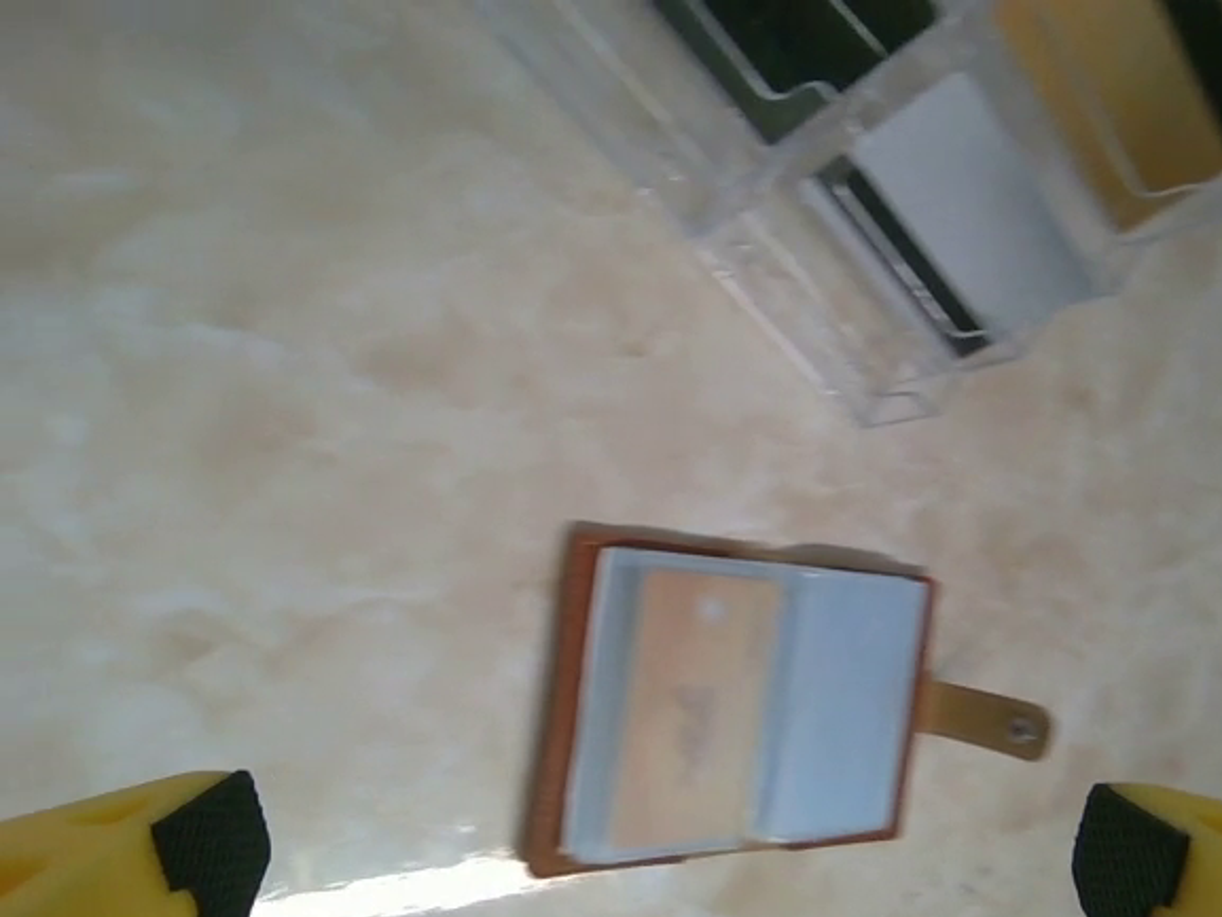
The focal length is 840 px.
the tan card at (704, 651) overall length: 9 centimeters.
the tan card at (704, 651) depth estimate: 27 centimeters.
